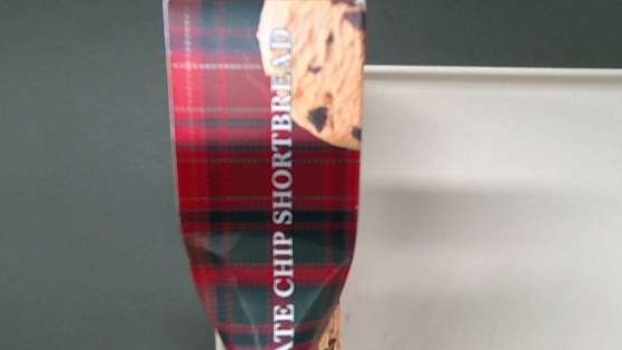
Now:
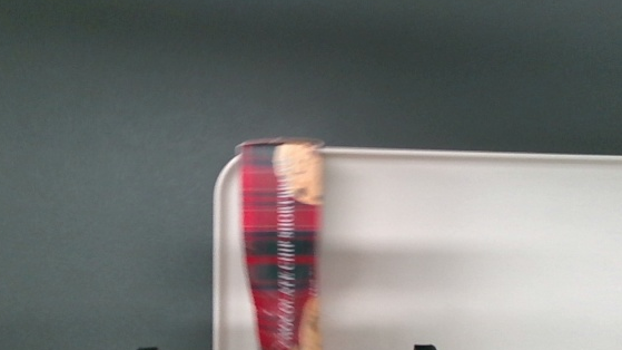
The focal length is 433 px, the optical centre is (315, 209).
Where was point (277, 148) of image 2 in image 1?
moved
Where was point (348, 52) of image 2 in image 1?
out of view
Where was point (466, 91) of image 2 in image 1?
[530, 1]
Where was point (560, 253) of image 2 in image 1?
out of view
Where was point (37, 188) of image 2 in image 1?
[10, 133]
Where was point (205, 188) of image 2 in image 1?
hidden
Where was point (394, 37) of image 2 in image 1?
out of view
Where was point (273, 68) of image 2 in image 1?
out of view
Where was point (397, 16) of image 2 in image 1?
out of view
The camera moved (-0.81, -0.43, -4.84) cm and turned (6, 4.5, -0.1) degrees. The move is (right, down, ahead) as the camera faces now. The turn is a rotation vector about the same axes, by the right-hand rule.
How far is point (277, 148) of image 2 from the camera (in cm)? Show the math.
Same point in image 1: it moved, so can't triangulate
Depth ≈ 20.8 cm
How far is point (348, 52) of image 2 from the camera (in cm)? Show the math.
Same point in image 1: out of view, so can't triangulate
Depth ≈ 28.6 cm
